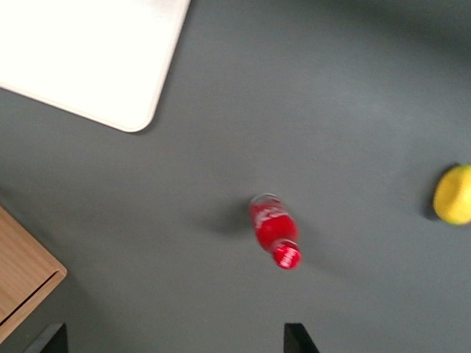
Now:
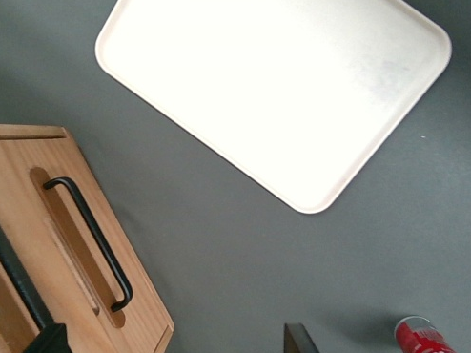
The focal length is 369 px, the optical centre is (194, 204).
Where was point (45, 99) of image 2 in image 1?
out of view
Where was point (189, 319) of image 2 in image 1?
[78, 260]
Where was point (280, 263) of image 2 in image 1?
[134, 184]
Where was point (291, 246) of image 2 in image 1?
[137, 166]
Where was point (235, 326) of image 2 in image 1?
[118, 254]
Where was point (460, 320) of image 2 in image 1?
[298, 185]
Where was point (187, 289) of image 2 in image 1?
[66, 234]
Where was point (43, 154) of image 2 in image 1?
out of view
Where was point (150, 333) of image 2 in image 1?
[30, 276]
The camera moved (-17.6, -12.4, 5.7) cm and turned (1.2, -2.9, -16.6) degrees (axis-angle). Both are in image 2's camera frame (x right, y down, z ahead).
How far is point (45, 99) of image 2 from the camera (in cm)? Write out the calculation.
Same point in image 1: out of view, so can't triangulate
Depth ≈ 53.3 cm
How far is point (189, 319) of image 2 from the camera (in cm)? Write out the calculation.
Same point in image 1: (78, 260)
Lens distortion: small
Corrected for the turn = (78, 260) rotated by (-1.2, 2.9, 16.6) degrees = (86, 234)
Disparity in x = 86 − 189 = -103 px
Pixels from centre = 86 − 194 = -108 px
Depth = (focal length × move right − pixels from centre × move ahead) ÷ disparity = (369 × (-17.6) − (-108) × 5.7) ÷ (-103) = (-6494.4 − (-615.6)) ÷ (-103) = -5878.8 ÷ (-103) = 57.1 cm
